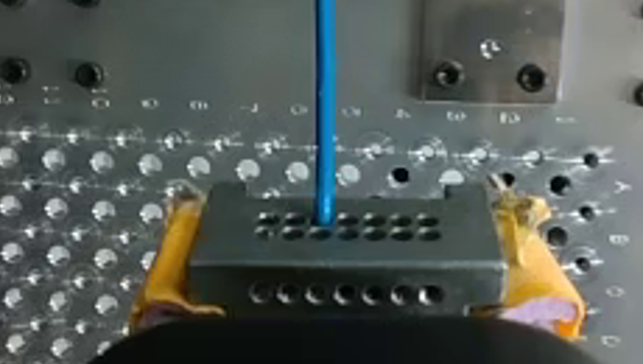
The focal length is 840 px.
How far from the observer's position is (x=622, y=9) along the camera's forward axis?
0.310 meters

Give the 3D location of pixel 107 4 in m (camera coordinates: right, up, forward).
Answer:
(-0.083, 0.069, 0.333)

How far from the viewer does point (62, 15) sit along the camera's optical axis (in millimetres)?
336

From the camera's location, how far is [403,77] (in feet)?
1.048

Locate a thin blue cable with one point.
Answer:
(325, 29)

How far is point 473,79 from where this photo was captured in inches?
12.27

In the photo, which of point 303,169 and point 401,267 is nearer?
point 401,267

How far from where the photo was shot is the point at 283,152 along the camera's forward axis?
33.2cm

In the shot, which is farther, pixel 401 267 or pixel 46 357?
pixel 46 357

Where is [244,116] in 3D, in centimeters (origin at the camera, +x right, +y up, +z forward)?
(-3.0, 2.6, 33.2)

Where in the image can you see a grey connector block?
(342, 253)

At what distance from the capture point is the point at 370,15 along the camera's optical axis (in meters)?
0.319

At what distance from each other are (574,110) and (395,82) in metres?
0.069

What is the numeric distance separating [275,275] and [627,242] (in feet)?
0.832

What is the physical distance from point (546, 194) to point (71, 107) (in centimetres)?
19.2

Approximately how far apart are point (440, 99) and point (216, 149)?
91 mm

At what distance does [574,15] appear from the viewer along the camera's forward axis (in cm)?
31.2

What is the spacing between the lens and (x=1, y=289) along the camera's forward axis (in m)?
0.363

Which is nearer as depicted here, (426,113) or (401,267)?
(401,267)
